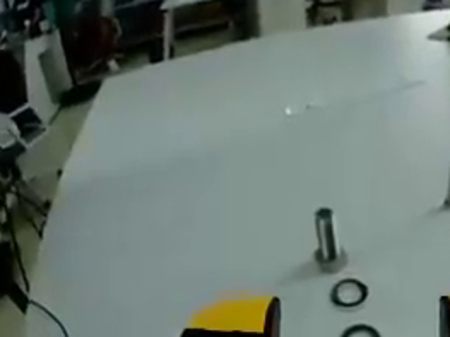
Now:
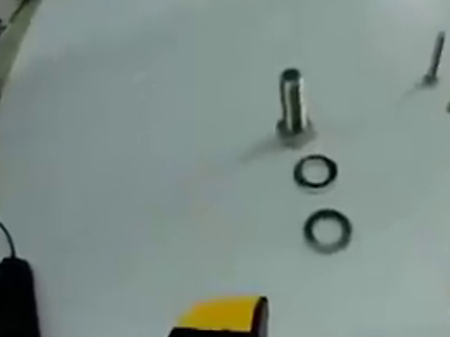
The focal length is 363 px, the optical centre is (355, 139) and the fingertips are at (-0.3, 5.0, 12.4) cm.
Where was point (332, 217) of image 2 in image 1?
[364, 331]
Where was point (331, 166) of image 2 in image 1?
[362, 288]
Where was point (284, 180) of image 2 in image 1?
[322, 301]
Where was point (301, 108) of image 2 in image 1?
[335, 240]
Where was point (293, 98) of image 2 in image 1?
[327, 232]
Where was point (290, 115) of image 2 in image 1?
[325, 246]
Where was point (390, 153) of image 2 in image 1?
[415, 273]
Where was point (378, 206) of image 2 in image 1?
[405, 319]
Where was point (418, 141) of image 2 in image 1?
[439, 260]
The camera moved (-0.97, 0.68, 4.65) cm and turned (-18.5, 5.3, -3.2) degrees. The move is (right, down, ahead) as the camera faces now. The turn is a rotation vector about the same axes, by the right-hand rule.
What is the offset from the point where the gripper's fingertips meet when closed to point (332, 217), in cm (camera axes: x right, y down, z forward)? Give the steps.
In image 1: (364, 331)
Lens distortion: too large to triangulate
Depth by eye ~ 26.6 cm
Right of the camera = (x - centre x) * depth / focal length = (332 - 355) * 26.6 / 363 = -1.7 cm
Down from the camera = (y - centre y) * depth / focal length = (217 - 139) * 26.6 / 363 = 5.7 cm
From the fingertips = (right, down, depth) - fingertips = (-1.7, 5.7, 26.6) - (-0.3, 5.0, 12.4) = (-1.4, 0.7, 14.2) cm
Would closing now pinch that exact spot? no
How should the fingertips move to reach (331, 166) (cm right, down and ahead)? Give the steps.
In image 1: (362, 288)
Lens distortion: too large to triangulate
Depth by eye ~ 29.6 cm
Right of the camera = (x - centre x) * depth / focal length = (331 - 355) * 29.6 / 363 = -2.0 cm
Down from the camera = (y - centre y) * depth / focal length = (166 - 139) * 29.6 / 363 = 2.2 cm
From the fingertips = (right, down, depth) - fingertips = (-2.0, 2.2, 29.6) - (-0.3, 5.0, 12.4) = (-1.7, -2.8, 17.2) cm
Would closing now pinch that exact spot? no
